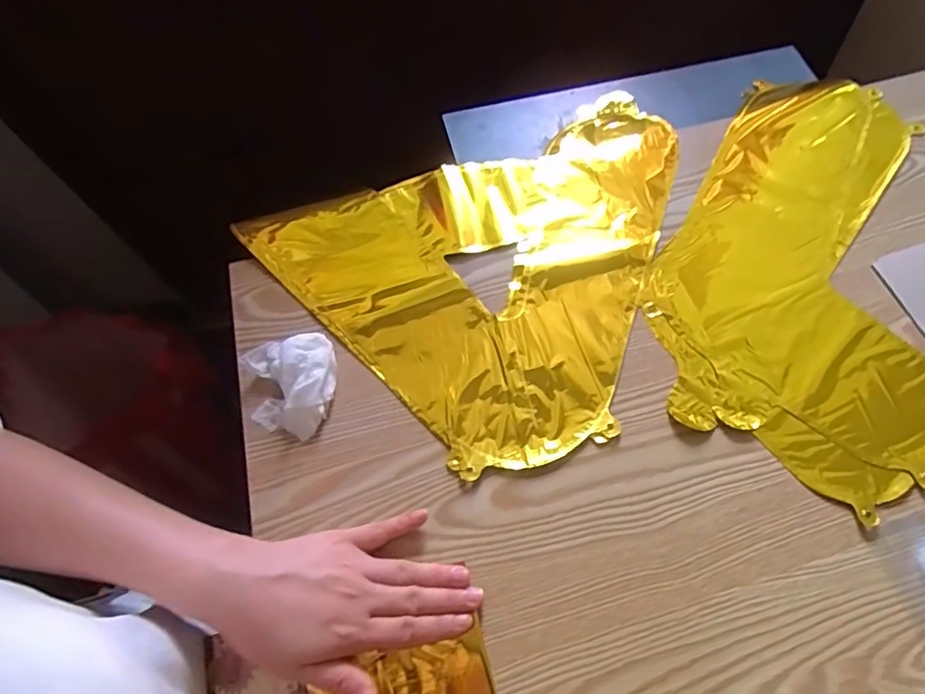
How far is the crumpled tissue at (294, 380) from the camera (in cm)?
41.5
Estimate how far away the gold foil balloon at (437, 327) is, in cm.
48.6
